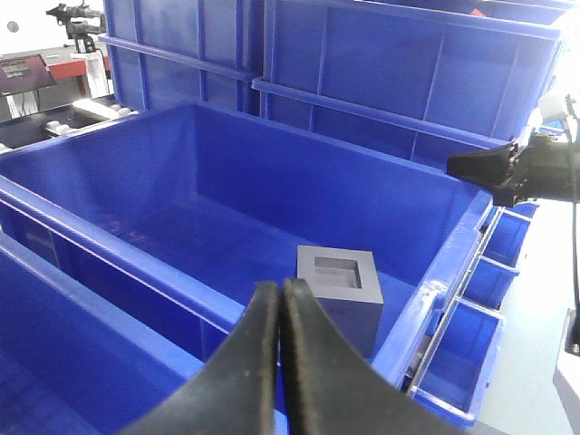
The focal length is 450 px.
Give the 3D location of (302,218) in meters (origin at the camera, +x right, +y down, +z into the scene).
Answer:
(0.036, 0.032, 0.673)

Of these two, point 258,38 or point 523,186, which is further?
point 258,38

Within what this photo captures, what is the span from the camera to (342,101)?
29.48 inches

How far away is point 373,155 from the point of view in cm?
57.3

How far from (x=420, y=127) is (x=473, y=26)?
0.514 ft

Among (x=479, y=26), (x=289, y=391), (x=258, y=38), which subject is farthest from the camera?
(x=258, y=38)

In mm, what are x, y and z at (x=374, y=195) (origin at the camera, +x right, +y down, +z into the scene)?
(127, -3, 590)

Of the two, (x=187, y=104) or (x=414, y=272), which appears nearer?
(x=414, y=272)

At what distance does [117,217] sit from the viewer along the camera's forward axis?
653mm

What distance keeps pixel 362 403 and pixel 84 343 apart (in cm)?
32.6

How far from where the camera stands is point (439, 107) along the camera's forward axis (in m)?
0.669

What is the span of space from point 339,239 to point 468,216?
0.758 feet

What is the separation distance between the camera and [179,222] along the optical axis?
705 millimetres

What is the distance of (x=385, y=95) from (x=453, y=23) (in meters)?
0.150

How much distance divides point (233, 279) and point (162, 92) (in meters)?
0.618

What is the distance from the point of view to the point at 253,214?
0.726 metres

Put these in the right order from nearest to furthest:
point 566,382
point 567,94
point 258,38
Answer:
point 567,94, point 566,382, point 258,38

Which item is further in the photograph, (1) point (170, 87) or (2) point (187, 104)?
(1) point (170, 87)

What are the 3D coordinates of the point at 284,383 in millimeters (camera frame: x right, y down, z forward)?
(1, 43, 105)

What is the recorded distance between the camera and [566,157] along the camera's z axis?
447 millimetres

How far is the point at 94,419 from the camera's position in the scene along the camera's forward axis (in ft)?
1.261

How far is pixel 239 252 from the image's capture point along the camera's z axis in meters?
0.647

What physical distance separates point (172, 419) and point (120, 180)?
2.018 feet
